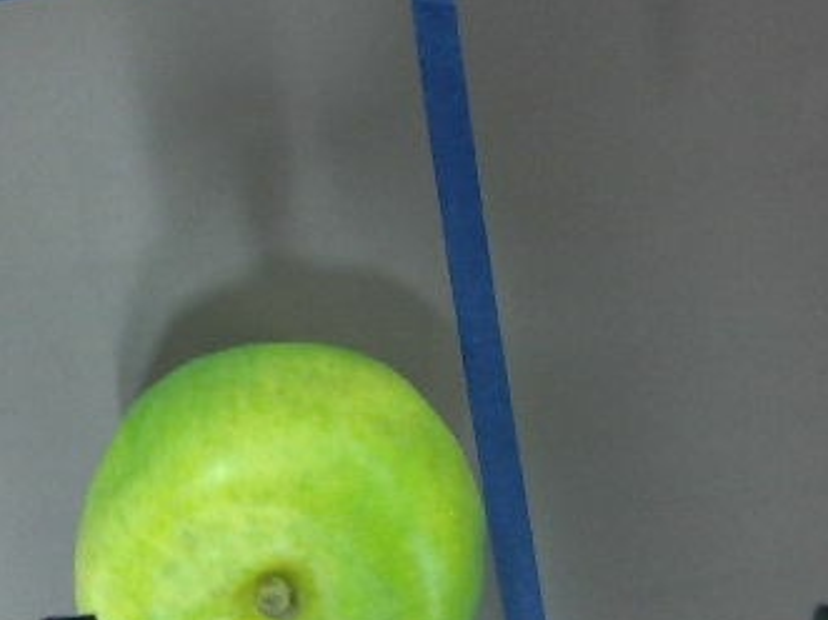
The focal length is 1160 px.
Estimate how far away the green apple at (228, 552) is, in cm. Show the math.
Actual span ≈ 7.7 cm
Opposite edges: (78, 552), (481, 552)
Span in pixels = 481 − 78 = 403 px
Depth = focal length × actual span / span in pixels = 1160 × 7.7 / 403 = 22.2 cm
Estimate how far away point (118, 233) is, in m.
0.27
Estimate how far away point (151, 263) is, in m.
0.27
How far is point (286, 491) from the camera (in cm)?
21.0
